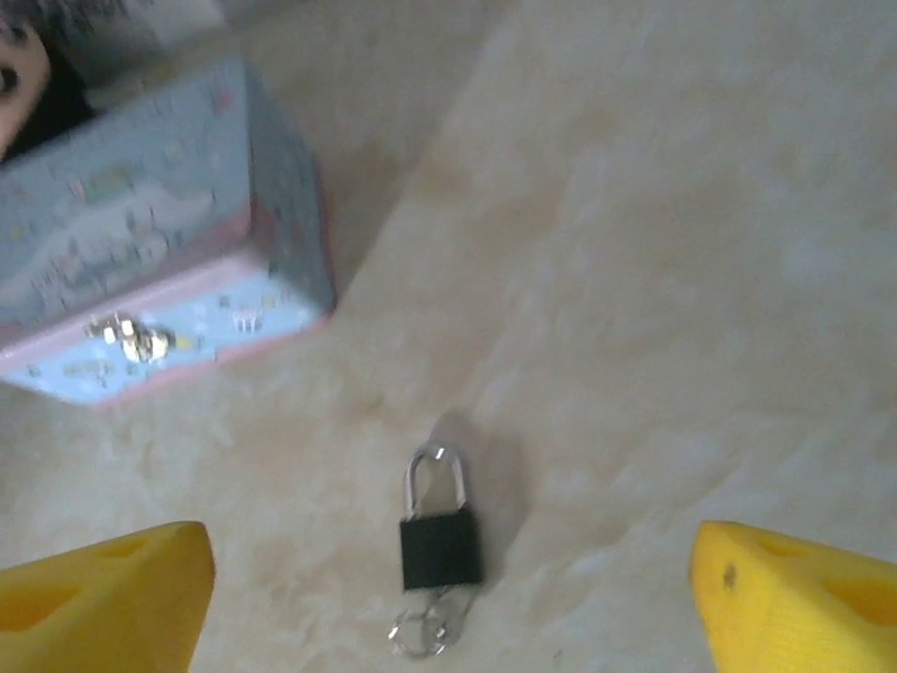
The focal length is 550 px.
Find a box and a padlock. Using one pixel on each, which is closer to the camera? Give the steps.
Box: at (163, 246), depth ≈ 23.9 cm
Padlock: at (440, 543), depth ≈ 21.2 cm
Depths: 21.2 < 23.9
Closer to the camera: padlock
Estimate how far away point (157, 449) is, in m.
0.293
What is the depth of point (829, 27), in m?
0.262
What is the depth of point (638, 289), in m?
0.241
